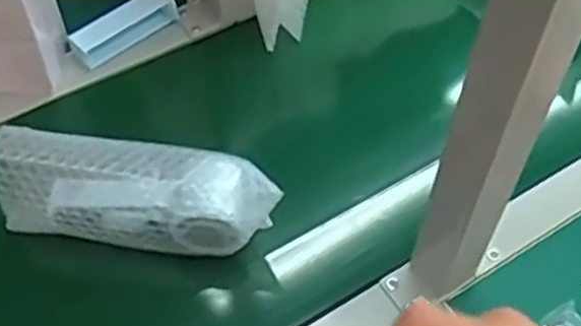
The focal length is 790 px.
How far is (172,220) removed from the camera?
0.597m

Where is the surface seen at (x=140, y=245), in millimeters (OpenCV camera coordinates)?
(-117, 65, 622)

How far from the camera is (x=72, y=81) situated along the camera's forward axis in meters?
0.725

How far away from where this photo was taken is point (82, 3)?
2.572 ft

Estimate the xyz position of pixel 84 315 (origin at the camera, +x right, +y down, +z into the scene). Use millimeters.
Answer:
(-207, 154, 802)

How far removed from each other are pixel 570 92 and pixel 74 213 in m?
0.523

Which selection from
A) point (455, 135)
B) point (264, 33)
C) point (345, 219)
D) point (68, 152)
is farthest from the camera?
point (264, 33)

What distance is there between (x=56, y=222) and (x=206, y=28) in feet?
0.829

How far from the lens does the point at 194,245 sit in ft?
2.026

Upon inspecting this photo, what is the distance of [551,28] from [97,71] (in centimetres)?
46.9

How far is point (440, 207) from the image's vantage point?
0.541 m

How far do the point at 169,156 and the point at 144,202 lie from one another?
0.151 ft

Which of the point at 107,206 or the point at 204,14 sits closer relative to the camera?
the point at 107,206

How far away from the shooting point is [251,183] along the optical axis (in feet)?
1.952

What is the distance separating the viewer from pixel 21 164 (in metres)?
0.573

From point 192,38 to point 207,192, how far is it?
0.232 m

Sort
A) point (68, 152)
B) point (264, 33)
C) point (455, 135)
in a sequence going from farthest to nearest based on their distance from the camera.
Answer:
point (264, 33) > point (68, 152) > point (455, 135)

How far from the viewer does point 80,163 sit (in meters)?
0.580

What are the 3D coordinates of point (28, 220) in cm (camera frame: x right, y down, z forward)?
(-20.2, 4.5, 61.5)

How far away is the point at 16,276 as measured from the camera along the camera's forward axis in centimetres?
77.6

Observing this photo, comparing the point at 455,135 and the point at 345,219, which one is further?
the point at 345,219

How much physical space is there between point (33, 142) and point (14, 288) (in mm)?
246

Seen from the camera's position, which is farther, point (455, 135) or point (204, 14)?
point (204, 14)
